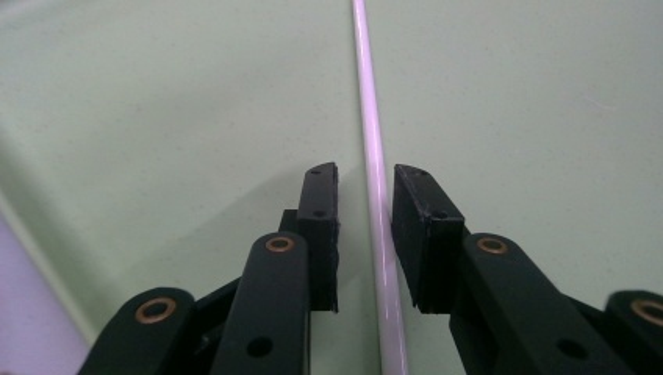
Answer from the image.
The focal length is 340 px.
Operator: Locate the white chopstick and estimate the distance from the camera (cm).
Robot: [366, 94], 15.9 cm
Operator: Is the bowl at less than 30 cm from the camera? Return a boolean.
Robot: can't see any bowl
